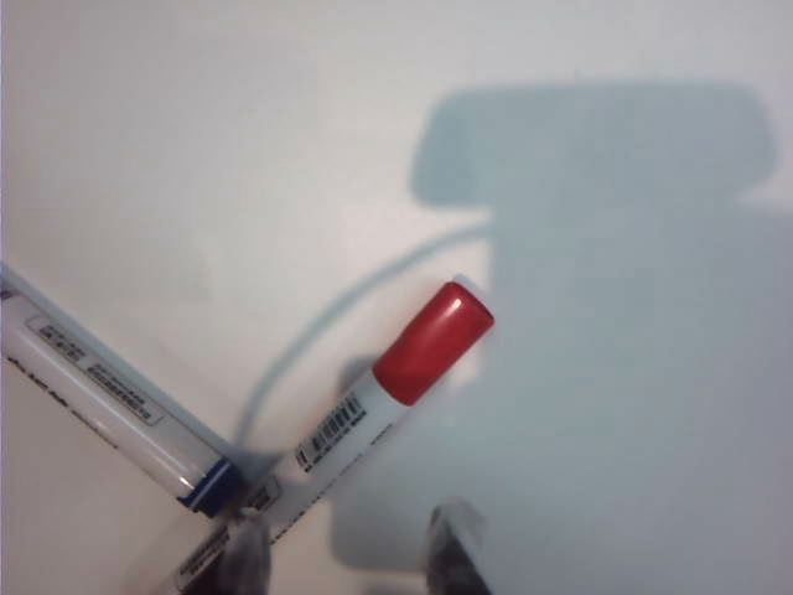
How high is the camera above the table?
about 14.7cm
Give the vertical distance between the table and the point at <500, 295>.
about 0.0cm
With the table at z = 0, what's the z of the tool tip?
about 6.0cm
